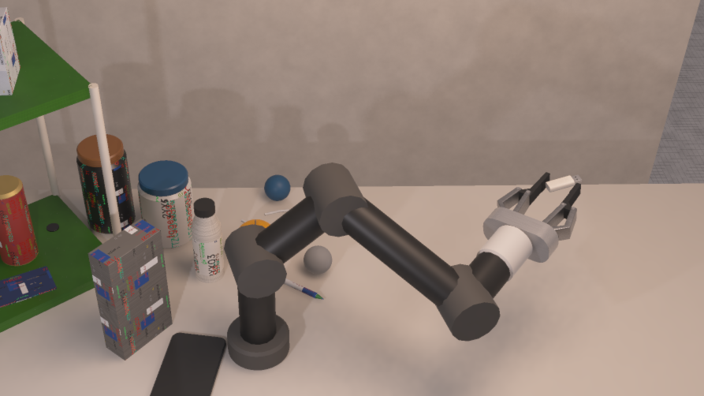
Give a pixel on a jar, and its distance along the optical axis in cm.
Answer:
[97,185], 142.2 cm

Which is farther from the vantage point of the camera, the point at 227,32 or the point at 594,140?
the point at 594,140

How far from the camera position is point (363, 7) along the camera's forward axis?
1.776 metres

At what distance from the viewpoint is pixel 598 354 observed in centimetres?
132.5

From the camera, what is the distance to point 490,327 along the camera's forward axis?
1161 mm

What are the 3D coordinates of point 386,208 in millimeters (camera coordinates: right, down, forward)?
(57, 17, 1558)

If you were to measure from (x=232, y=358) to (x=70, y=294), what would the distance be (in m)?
0.270

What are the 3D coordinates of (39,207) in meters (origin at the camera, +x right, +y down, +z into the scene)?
(-0.494, 0.014, 1.510)

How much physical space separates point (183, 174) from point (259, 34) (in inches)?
18.67

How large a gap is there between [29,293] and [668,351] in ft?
2.967

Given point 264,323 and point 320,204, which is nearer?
point 320,204

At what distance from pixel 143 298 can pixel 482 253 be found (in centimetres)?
45.0

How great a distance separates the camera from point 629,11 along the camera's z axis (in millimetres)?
1811

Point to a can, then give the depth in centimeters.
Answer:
[15, 224], 135.3 centimeters

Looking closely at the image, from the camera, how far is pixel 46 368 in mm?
1275

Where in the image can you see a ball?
[277, 188]

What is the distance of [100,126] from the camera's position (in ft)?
4.094

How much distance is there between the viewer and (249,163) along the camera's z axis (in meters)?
1.989

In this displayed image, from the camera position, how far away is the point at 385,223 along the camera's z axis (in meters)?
1.167
